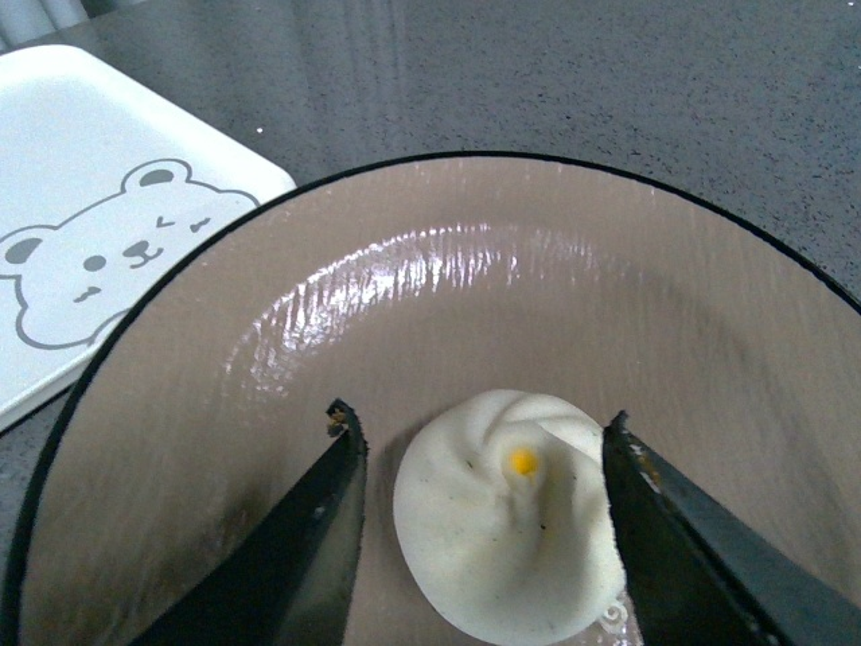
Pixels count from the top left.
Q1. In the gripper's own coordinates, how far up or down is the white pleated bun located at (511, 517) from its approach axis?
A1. On the wrist cam picture, the white pleated bun located at (511, 517) is away from where the fingers aim, vertically, by 0.018 meters down.

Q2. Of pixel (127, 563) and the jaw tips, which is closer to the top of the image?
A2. The jaw tips are nearer the top of the image than pixel (127, 563).

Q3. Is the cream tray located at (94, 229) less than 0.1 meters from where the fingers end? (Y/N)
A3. N.

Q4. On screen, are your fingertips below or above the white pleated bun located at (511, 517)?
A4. In the photo, the fingertips are above the white pleated bun located at (511, 517).

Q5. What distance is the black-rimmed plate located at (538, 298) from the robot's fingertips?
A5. From the end effector fingertips to the black-rimmed plate located at (538, 298) it is 0.093 meters.

